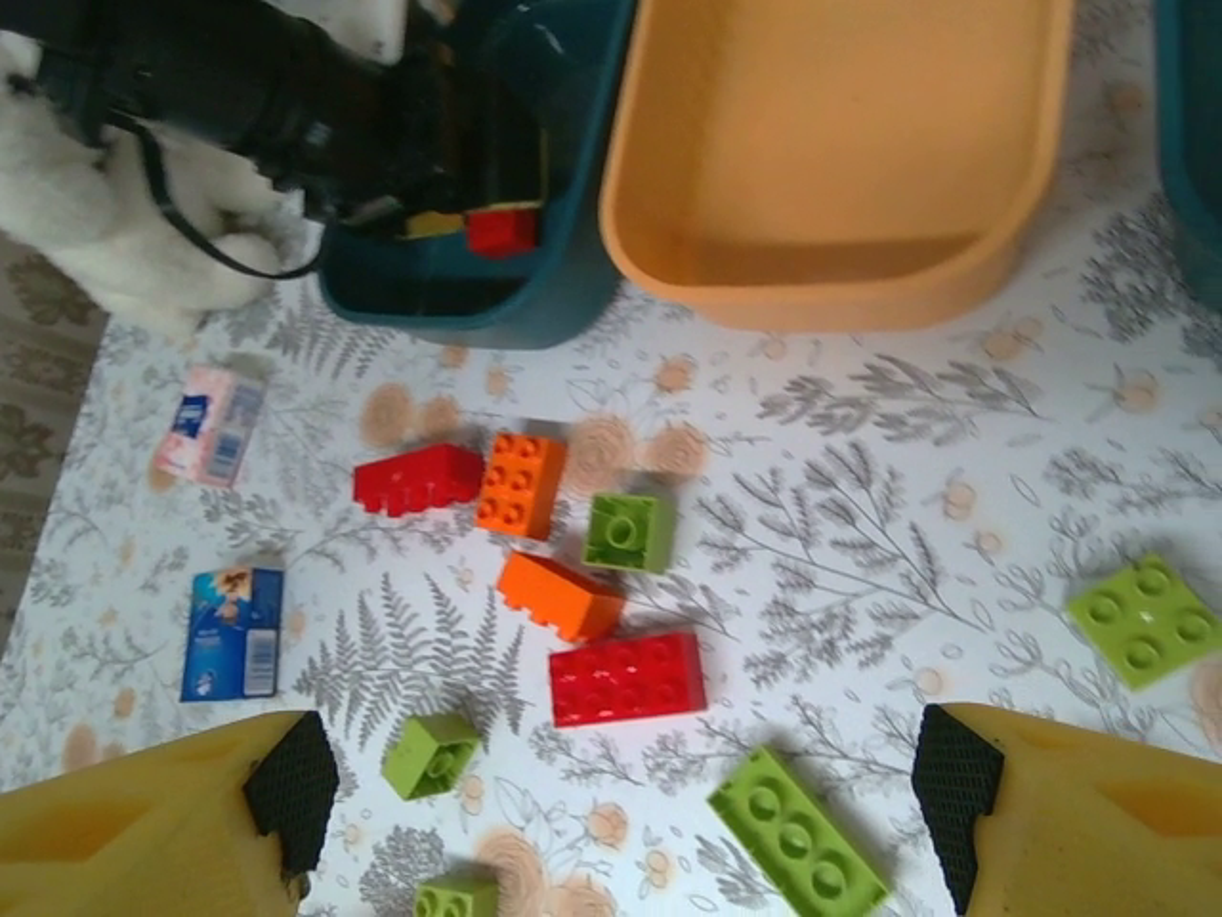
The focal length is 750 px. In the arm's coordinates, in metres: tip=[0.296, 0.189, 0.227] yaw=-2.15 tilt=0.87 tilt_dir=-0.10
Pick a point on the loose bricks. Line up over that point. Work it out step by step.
Loose bricks: at (629, 677)
Going straight down, the gripper lands at: (902, 708)
Offset right in the image ≈ -0.102 m
Offset up in the image ≈ 0.013 m
Image right, in the arm's axes = (cos(yaw), sin(yaw)) = (cos(-2.15), sin(-2.15)) = (-0.547, -0.837)
Image up, in the arm's axes = (-sin(yaw), cos(yaw)) = (0.837, -0.547)
Move = offset right · image right + offset up · image up = -0.102 · (-0.547, -0.837) + 0.013 · (0.837, -0.547) = (0.067, 0.078) m
Goal = tip + move = (0.296, 0.189) + (0.067, 0.078) = (0.363, 0.267) m
Length of the move = √(0.067² + 0.078²) = 0.103 m
Lined up before moving (within 0.02 m)? 0.103 ≥ 0.02, so no
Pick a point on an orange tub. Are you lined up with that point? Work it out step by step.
Orange tub: at (841, 134)
Going straight down, the gripper lands at: (902, 708)
Offset right in the image ≈ 0.007 m (as if seen from straight overhead; perspective puts the point's pixel left of the landing spot)
Offset up in the image ≈ 0.243 m
Image right, in the arm's axes = (cos(yaw), sin(yaw)) = (cos(-2.15), sin(-2.15)) = (-0.547, -0.837)
Image up, in the arm's axes = (-sin(yaw), cos(yaw)) = (0.837, -0.547)
Move = offset right · image right + offset up · image up = 0.007 · (-0.547, -0.837) + 0.243 · (0.837, -0.547) = (0.200, -0.139) m
Goal = tip + move = (0.296, 0.189) + (0.200, -0.139) = (0.496, 0.050) m
Length of the move = √(0.200² + (-0.139)²) = 0.244 m
Lined up (within 0.02 m)? 0.244 ≥ 0.02, so no
